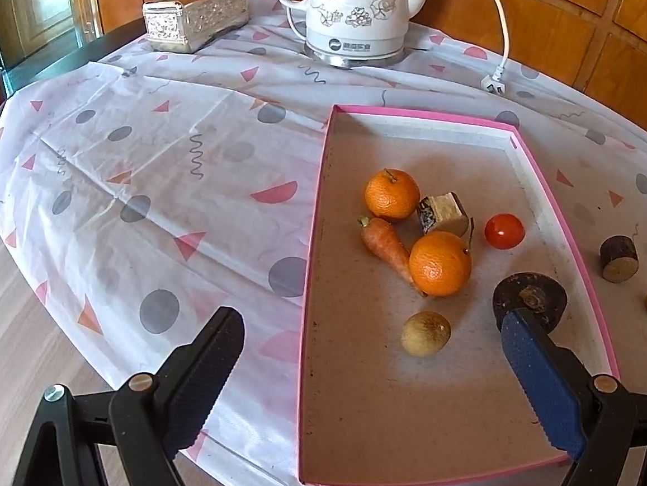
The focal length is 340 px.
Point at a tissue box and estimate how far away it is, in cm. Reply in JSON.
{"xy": [193, 13], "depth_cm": 42.4}
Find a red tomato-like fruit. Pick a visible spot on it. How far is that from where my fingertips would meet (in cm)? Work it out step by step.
Where the fingertips would meet: pixel (371, 302), depth: about 13.1 cm
Red tomato-like fruit: pixel (503, 230), depth: about 23.7 cm
Ahead = object depth - fingertip depth = 23.7 - 13.1 = 10.6 cm
Right of the fingertips: about 9.6 cm
Down from the fingertips: about -2.2 cm
Straight-line distance = sqrt(ahead^2 + right^2 + down^2) = sqrt(10.6^2 + 9.6^2 + (-2.2)^2) = 14.5 cm
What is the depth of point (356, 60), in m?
0.44
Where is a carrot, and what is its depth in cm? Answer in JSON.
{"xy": [382, 241], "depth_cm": 22.4}
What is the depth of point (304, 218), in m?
0.25
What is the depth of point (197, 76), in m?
0.40
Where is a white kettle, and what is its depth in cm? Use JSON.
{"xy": [360, 3], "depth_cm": 38.1}
